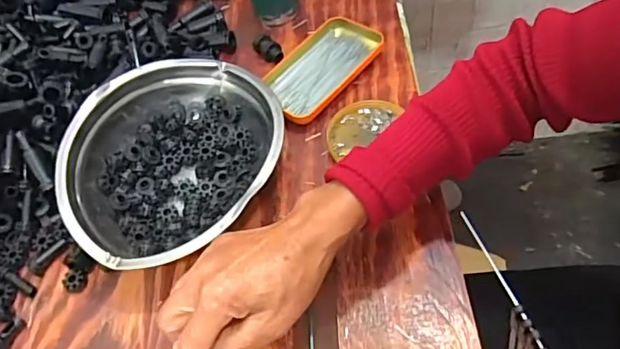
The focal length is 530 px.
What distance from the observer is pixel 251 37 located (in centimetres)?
62.2

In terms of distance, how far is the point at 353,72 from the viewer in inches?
21.99

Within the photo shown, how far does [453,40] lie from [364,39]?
2.054ft

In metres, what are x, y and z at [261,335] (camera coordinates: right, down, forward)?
(-0.034, 0.109, 0.359)

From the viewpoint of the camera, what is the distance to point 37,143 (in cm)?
51.5

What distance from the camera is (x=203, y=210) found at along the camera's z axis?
1.563 feet

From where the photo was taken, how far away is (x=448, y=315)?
41.6cm

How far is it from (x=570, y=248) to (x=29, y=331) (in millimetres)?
1184

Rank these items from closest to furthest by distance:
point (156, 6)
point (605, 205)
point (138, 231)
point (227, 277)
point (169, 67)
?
point (227, 277), point (138, 231), point (169, 67), point (156, 6), point (605, 205)

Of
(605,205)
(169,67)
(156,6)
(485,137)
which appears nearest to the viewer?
(485,137)

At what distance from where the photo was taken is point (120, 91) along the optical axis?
1.620 ft

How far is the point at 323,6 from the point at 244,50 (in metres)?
0.125

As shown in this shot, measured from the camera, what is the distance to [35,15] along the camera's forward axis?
64.6 cm

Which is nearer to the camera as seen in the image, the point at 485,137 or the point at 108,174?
the point at 485,137

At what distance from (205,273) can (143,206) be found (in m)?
0.149

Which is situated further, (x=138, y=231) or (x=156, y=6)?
(x=156, y=6)

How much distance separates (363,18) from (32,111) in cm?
38.1

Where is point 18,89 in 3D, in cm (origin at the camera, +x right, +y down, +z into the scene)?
(-29.1, -8.5, 51.5)

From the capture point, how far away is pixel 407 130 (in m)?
0.391

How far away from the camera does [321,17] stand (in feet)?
2.135

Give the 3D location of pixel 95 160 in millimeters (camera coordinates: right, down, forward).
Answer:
(-209, -14, 507)

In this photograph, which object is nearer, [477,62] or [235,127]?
[477,62]

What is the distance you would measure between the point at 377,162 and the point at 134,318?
0.242 meters
